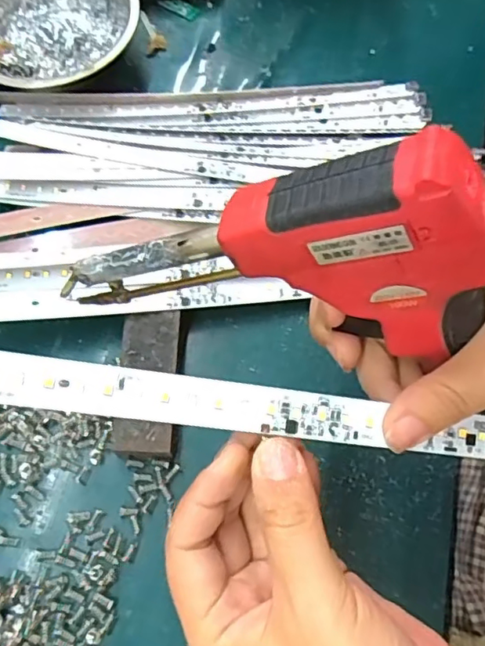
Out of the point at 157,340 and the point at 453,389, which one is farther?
the point at 157,340

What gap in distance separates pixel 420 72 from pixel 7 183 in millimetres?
301

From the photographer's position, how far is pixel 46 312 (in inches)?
12.02

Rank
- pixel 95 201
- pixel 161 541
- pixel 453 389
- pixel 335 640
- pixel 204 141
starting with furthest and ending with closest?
pixel 204 141, pixel 95 201, pixel 161 541, pixel 453 389, pixel 335 640

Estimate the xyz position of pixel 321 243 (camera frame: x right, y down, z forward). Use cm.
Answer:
(2.6, -2.6, 18.8)

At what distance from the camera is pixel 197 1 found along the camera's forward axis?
44.3 centimetres

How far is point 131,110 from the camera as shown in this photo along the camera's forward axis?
0.393 metres

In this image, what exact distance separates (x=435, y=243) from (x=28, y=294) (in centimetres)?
22.1

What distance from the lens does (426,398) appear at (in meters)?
0.208

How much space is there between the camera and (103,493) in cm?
29.6

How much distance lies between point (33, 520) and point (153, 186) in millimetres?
206

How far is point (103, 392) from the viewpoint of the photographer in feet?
0.629

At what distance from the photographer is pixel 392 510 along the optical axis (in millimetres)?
302

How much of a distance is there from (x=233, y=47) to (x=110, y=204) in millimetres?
179

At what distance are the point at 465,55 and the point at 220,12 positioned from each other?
0.615ft

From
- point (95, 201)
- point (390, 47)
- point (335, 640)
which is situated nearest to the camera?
point (335, 640)

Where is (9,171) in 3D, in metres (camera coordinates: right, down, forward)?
(-0.145, -0.094, 0.341)

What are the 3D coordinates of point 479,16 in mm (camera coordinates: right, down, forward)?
(183, -238, 451)

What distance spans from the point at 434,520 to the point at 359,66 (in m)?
0.319

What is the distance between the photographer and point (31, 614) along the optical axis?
0.266 m

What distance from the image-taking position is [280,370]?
0.330 metres

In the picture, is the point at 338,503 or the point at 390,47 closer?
the point at 338,503

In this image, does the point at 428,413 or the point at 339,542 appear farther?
the point at 339,542
